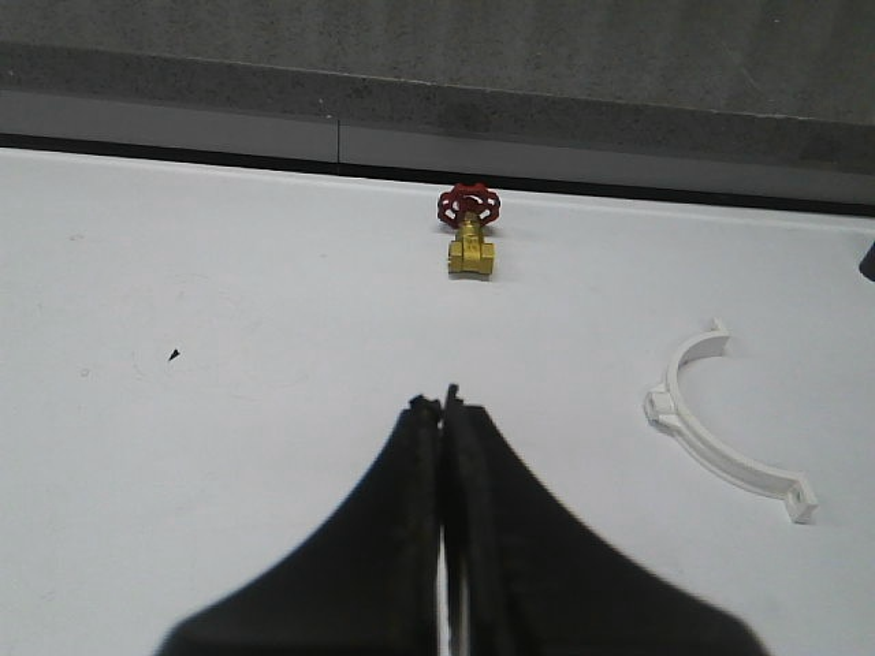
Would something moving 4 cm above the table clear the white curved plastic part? Yes.
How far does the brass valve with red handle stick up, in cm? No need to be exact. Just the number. 4
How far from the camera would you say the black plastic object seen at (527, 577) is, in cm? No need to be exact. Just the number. 7
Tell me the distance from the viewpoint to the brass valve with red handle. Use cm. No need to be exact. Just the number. 55
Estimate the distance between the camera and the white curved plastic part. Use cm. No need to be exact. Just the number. 43
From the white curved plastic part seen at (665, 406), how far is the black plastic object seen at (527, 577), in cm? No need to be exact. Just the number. 39
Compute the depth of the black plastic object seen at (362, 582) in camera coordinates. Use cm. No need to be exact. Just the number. 7
